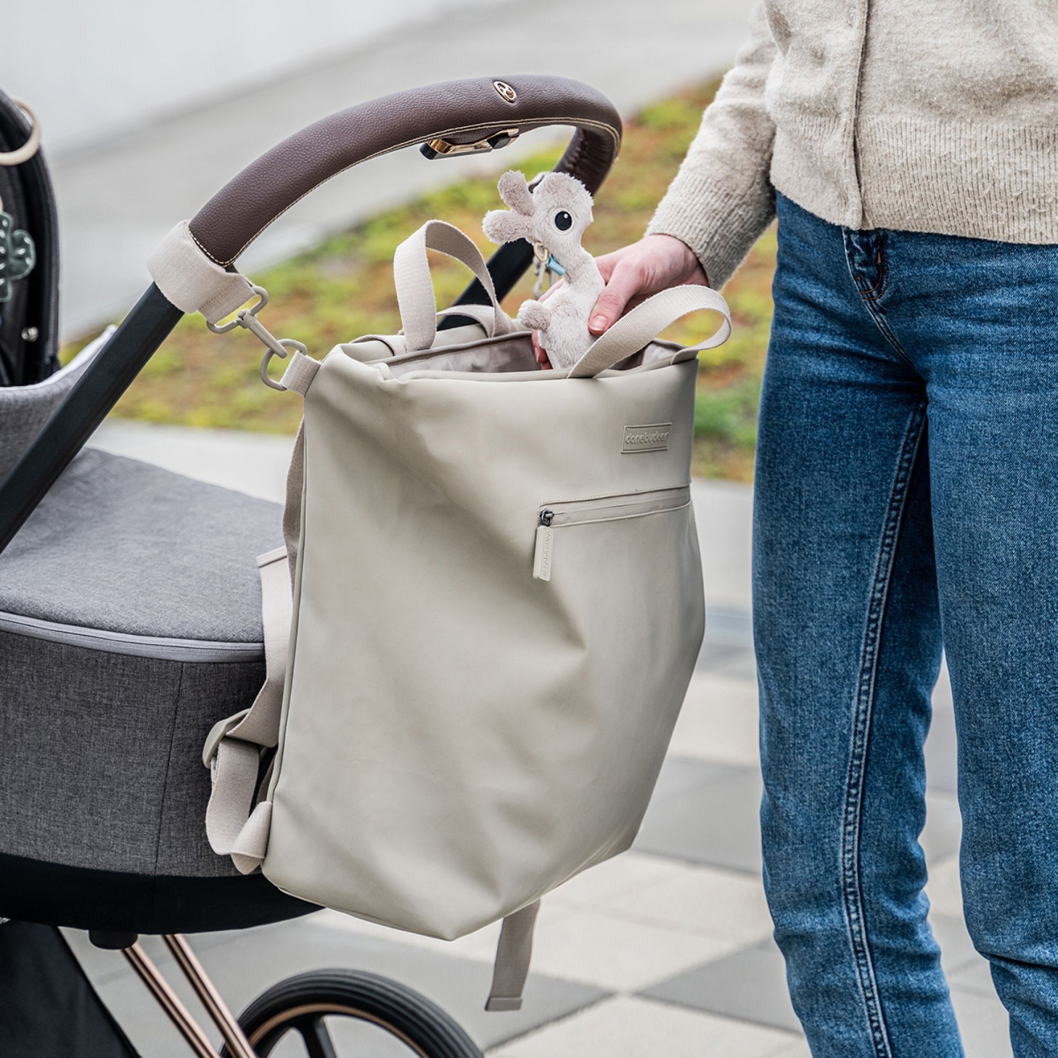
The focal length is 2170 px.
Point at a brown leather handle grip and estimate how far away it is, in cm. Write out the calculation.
Pixel: (403, 131)
Edges: (193, 217), (603, 96)
Size in the image = sqrt((603 - 193)**2 + (217 - 96)**2) = 427 px
Actual size ~ 27.7 cm
Depth = focal length * actual size / size in the image = 2170 * 27.7 / 427 = 140.8 cm
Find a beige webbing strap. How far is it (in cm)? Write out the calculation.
Pixel: (249, 734)
Edges: (240, 870), (281, 547)
Size in the image = sqrt((281 - 240)**2 + (870 - 547)**2) = 326 px
Actual size ~ 22.0 cm
Depth = focal length * actual size / size in the image = 2170 * 22.0 / 326 = 146.4 cm
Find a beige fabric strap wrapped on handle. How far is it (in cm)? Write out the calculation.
Pixel: (195, 277)
Edges: (156, 247), (238, 308)
Size in the image = sqrt((238 - 156)**2 + (308 - 247)**2) = 102 px
Actual size ~ 6.4 cm
Depth = focal length * actual size / size in the image = 2170 * 6.4 / 102 = 136.2 cm
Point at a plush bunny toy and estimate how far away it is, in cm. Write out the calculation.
Pixel: (555, 254)
Edges: (519, 173), (574, 362)
Size in the image = sqrt((574 - 519)**2 + (362 - 173)**2) = 197 px
Actual size ~ 13.8 cm
Depth = focal length * actual size / size in the image = 2170 * 13.8 / 197 = 152.0 cm
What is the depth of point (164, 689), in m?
1.479
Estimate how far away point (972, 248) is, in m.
1.469
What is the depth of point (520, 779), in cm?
143.2
